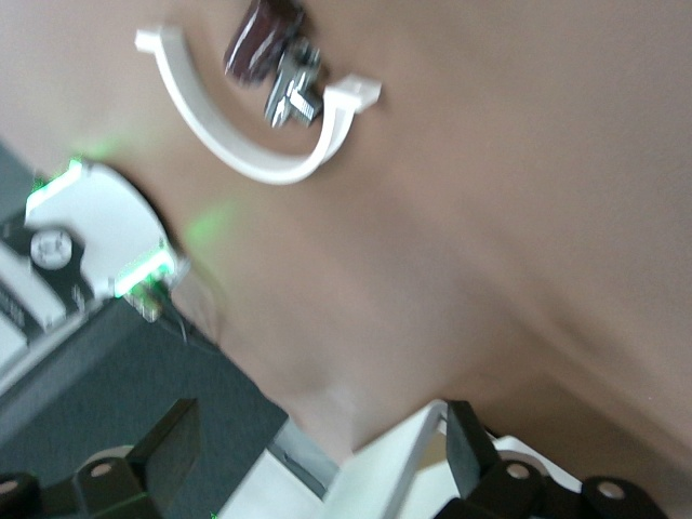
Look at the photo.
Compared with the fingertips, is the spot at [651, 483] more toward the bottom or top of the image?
The spot at [651, 483] is closer to the bottom edge than the fingertips.
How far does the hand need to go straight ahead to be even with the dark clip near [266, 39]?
About 10 cm.
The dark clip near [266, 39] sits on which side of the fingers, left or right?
Left for the dark clip near [266, 39].
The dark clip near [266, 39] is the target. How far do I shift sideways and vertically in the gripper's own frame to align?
The gripper should go 4 cm left and 19 cm up.
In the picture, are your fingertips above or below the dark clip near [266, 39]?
The fingertips appear below the dark clip near [266, 39] in the picture.
